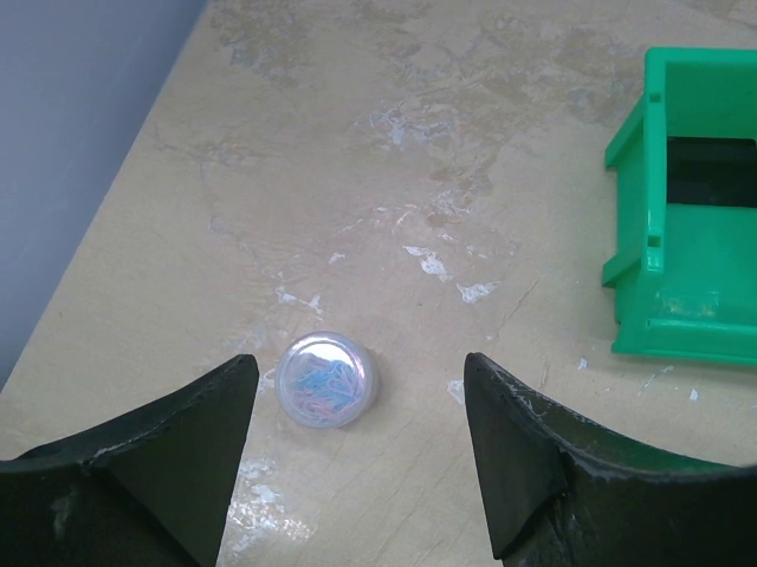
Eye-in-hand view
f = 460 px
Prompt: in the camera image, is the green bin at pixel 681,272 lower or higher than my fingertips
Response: Higher.

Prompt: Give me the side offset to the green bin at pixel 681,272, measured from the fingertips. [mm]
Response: Right by 215 mm.

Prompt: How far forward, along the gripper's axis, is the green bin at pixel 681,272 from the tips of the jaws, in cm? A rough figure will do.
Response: 14 cm.

